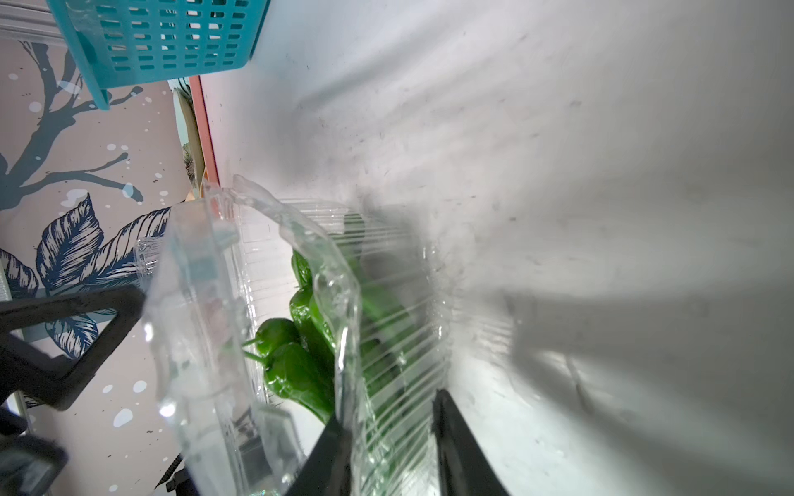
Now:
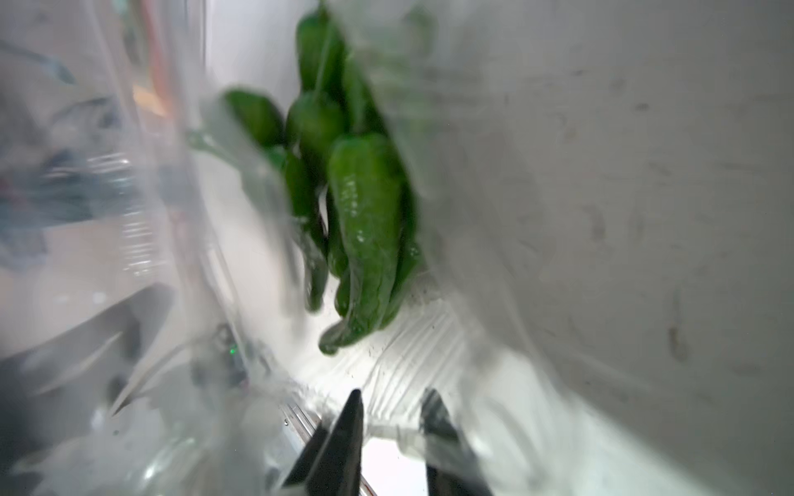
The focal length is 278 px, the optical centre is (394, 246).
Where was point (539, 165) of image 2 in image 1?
[467, 255]
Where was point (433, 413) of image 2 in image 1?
on the gripper
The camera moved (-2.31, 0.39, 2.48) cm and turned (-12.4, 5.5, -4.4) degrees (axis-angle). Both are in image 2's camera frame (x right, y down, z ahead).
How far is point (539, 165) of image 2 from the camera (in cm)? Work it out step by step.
Match in image 1: (467, 255)
Lens distortion: small
With the camera's turn undone = (467, 255) rotated by (12.4, -5.5, 4.4) degrees = (441, 199)
Shift in x = 441 - 539 = -98 px
Pixels from centre = 441 - 394 = 47 px
Depth = (focal length * move right - pixels from centre * move ahead) / shift = (278 * (-2.31) - 47 * 2.48) / (-98) = (-642.18 - 116.56) / (-98) = -758.74 / (-98) = 7.7 cm
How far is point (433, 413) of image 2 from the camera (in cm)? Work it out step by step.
Match in image 1: it moves with the camera, so can't triangulate
Depth ~ 8.6 cm
